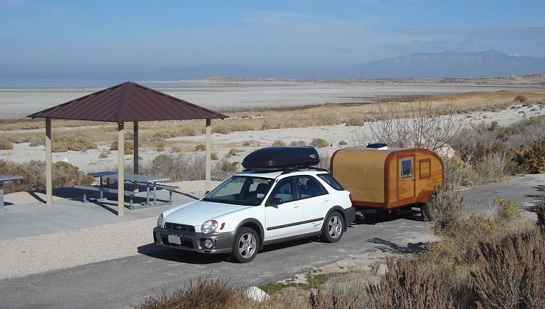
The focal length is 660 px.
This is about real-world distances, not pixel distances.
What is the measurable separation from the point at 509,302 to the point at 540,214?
5.41m

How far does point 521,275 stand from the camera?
630 cm

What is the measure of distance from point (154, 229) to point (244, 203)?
154 centimetres

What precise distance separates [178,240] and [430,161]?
6.37m

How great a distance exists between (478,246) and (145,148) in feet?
91.9

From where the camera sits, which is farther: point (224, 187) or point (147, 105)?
point (147, 105)

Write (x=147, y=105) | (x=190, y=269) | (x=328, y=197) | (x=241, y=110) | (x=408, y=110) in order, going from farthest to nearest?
(x=241, y=110) > (x=408, y=110) > (x=147, y=105) > (x=328, y=197) > (x=190, y=269)

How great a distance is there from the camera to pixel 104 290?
29.2 ft

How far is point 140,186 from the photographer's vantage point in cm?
1832

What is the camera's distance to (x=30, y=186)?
64.2ft

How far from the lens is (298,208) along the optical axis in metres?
11.4

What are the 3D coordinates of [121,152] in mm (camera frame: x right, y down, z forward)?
(-3185, -45, 13851)

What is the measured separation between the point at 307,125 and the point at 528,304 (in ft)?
150

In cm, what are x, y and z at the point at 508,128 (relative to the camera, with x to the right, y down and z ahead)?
(1344, -147, 3735)

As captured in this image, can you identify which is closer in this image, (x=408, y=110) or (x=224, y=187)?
(x=224, y=187)

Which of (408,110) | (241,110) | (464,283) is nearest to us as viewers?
(464,283)

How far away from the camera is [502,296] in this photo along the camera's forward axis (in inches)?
245

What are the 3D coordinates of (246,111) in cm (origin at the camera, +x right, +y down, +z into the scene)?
(-309, -500, 7642)

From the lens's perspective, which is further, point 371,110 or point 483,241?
point 371,110

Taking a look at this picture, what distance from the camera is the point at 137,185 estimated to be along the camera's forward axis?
17100 mm

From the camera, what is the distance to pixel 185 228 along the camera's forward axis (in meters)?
10.3

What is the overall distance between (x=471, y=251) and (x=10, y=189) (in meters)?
14.0

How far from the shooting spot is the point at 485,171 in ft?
66.2
